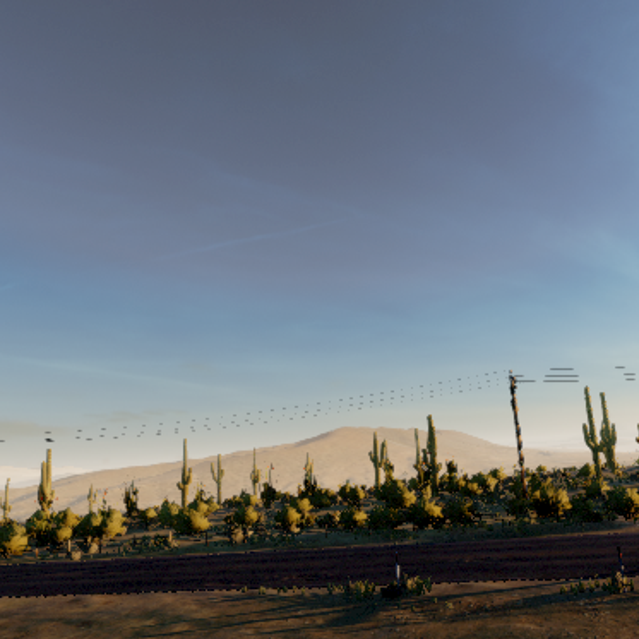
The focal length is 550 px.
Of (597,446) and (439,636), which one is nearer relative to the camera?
(439,636)

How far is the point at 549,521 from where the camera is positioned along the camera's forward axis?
86.3 ft

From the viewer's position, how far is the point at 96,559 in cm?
3302

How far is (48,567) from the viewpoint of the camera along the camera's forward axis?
101 ft

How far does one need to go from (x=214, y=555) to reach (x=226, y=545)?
3853 millimetres

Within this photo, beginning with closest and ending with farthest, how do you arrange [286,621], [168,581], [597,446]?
[286,621] < [168,581] < [597,446]

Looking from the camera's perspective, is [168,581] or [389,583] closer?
[389,583]

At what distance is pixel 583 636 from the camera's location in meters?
10.7

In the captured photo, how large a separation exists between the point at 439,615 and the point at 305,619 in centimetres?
368

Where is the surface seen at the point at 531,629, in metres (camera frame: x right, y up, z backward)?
(4.85, -7.09, -11.48)

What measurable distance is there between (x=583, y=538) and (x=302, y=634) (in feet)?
47.1

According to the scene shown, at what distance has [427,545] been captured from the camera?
24.4 meters

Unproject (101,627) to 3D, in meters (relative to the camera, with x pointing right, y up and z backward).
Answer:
(-6.23, -9.19, -16.59)

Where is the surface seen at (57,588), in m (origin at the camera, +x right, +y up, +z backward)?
(-10.54, -11.27, -23.59)

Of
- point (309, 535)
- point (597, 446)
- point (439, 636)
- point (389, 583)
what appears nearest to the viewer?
point (439, 636)

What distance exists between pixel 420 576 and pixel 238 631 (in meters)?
6.51

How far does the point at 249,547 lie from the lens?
1213 inches

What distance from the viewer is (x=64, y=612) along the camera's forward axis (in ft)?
62.9

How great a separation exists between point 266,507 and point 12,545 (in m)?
32.6

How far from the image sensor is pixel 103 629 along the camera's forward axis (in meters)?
16.4

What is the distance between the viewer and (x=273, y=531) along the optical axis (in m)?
38.5

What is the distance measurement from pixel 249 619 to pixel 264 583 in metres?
4.43
